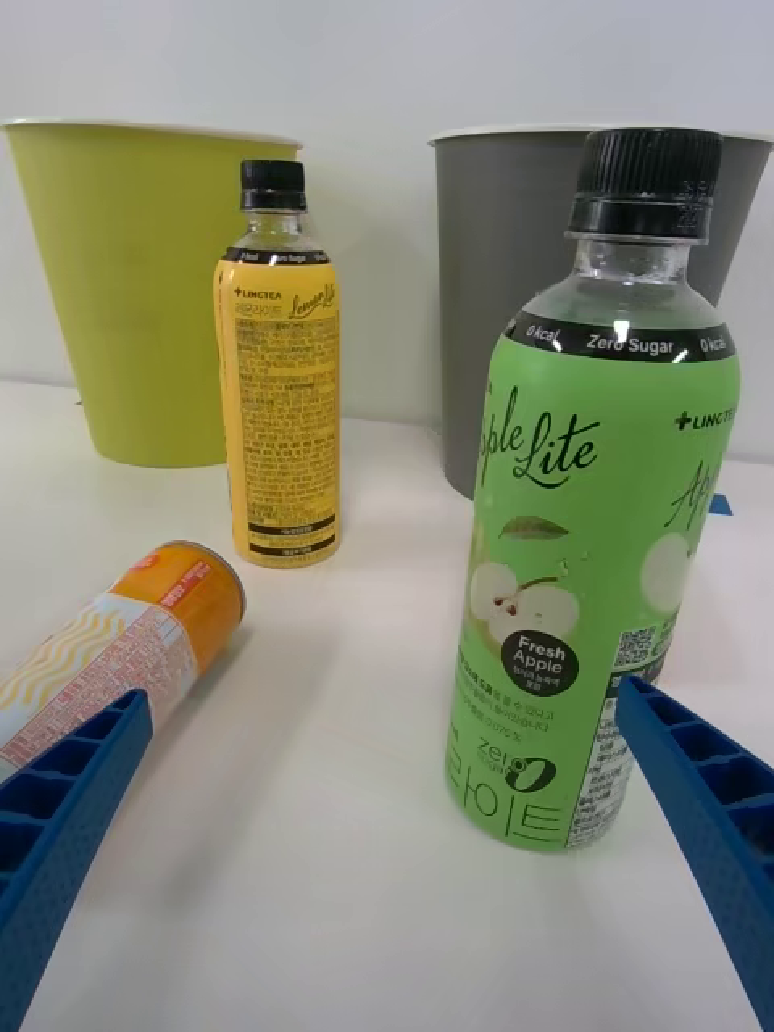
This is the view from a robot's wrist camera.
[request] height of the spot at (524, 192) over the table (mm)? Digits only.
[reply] 199
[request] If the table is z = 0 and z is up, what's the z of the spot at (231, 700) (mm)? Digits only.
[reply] 0
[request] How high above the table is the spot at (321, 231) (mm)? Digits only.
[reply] 166
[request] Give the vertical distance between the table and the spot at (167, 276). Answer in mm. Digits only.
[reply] 142
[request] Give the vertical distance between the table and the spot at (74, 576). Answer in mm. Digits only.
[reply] 0
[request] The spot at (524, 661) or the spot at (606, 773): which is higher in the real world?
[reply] spot at (524, 661)
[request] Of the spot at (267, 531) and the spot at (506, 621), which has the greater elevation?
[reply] spot at (506, 621)
